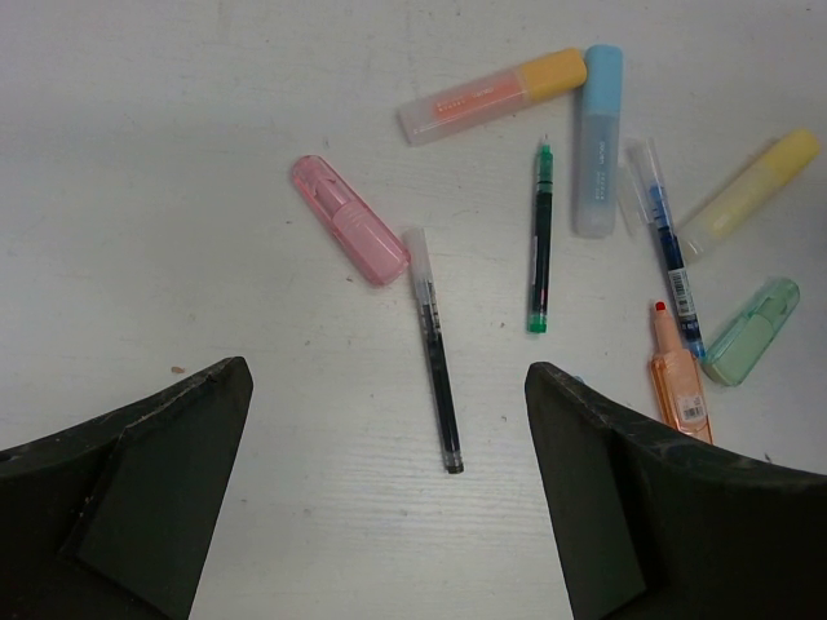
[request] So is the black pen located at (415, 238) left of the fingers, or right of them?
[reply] right
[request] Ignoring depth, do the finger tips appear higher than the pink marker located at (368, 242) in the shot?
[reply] no
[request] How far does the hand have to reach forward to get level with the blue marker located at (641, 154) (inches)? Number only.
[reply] 8.1
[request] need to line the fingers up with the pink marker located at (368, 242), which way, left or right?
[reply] left
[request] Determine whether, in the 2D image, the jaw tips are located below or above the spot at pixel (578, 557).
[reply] above
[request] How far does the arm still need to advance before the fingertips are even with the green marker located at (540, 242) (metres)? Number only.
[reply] 0.146
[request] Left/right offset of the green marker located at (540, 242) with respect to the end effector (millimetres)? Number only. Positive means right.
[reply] 87
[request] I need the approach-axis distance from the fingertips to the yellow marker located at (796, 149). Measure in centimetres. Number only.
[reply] 21.1
